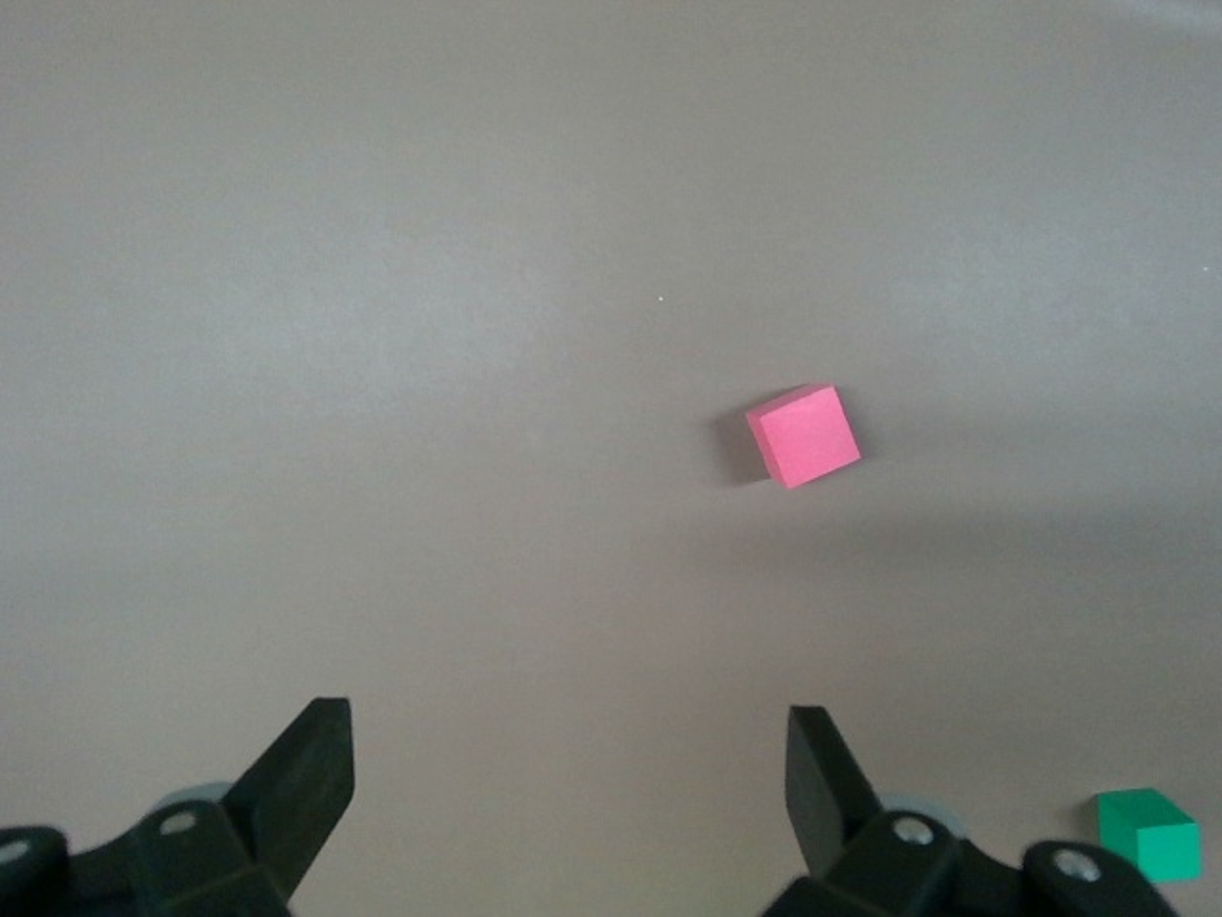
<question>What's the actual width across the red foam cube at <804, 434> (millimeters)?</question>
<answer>65 mm.</answer>
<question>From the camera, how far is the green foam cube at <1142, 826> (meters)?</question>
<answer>0.601 m.</answer>
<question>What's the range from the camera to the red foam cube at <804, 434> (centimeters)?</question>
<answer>54.5 cm.</answer>
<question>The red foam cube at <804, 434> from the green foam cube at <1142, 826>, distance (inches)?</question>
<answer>17.2 in.</answer>
